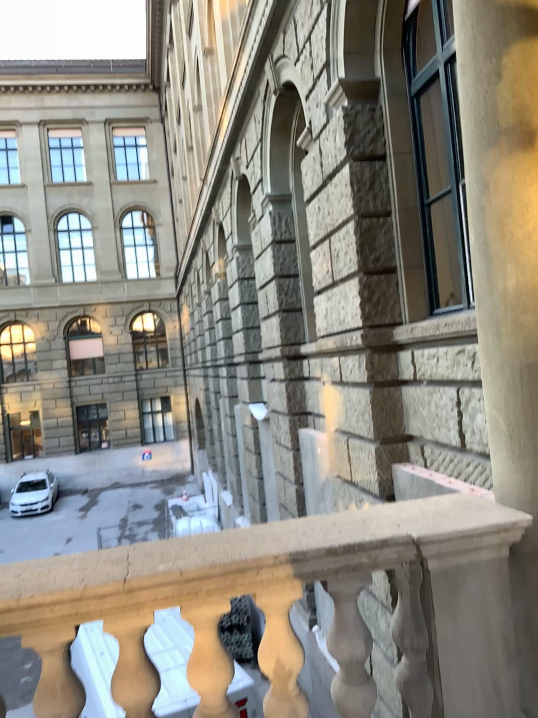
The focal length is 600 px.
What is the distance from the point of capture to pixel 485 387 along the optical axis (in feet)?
6.91

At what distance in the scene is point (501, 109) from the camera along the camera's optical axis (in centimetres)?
199

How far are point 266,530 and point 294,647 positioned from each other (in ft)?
1.23

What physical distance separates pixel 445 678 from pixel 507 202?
5.07 ft

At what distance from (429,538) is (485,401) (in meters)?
0.56

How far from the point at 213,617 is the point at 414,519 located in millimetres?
699

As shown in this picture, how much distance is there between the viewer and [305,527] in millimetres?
1890

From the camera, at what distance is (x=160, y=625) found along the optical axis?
5.86 ft

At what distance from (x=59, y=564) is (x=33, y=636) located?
0.20 metres

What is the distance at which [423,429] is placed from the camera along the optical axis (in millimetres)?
4641

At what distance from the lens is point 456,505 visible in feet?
6.56

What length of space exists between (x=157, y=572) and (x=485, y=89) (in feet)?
6.19

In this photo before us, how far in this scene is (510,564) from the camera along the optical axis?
204 cm

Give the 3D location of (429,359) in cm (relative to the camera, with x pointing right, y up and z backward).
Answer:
(122, -6, -452)

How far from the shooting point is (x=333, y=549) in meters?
1.80

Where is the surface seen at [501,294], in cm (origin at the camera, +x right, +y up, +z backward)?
(79, 19, -200)

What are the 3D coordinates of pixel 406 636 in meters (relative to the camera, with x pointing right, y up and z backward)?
(0.45, -0.93, -1.95)

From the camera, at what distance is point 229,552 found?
5.80ft
